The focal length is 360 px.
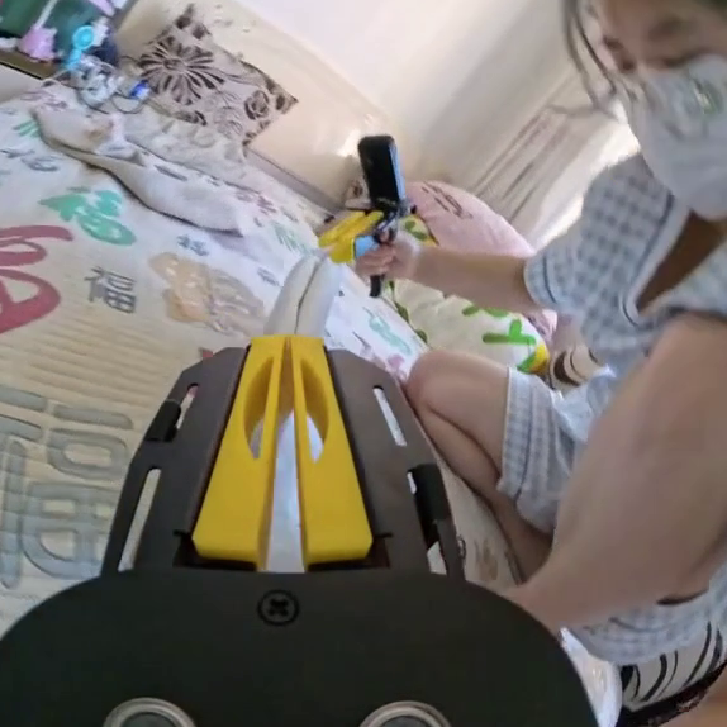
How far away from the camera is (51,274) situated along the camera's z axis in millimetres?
257

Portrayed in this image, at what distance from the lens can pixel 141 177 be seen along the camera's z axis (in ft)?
1.56

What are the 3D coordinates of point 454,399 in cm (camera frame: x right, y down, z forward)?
(15.9, 6.4, 61.9)

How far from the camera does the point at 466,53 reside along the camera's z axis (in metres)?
1.51

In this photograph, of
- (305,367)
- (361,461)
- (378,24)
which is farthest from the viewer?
(378,24)

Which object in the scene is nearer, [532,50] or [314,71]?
[314,71]

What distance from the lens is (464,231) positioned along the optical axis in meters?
1.26

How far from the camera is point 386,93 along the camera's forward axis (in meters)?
1.52

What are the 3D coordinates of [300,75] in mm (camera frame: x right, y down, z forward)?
(-226, -1313, 1270)

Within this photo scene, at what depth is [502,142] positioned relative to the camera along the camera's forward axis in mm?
1680

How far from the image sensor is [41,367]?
20.0 cm

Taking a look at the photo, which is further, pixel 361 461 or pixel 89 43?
pixel 89 43

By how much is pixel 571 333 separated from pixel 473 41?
1.70 metres

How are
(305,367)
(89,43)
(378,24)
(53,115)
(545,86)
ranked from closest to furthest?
(305,367)
(53,115)
(89,43)
(378,24)
(545,86)

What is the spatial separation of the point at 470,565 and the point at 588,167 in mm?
1734

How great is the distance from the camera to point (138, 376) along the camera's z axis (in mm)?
273

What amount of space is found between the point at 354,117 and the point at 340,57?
1.030ft

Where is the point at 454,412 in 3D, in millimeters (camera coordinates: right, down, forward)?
(160, 86, 620)

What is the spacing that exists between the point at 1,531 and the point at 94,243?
356mm

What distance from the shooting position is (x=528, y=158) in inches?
61.20

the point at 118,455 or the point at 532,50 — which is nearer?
the point at 118,455

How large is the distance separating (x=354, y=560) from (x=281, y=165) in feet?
5.83

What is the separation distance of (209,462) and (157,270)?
0.43m
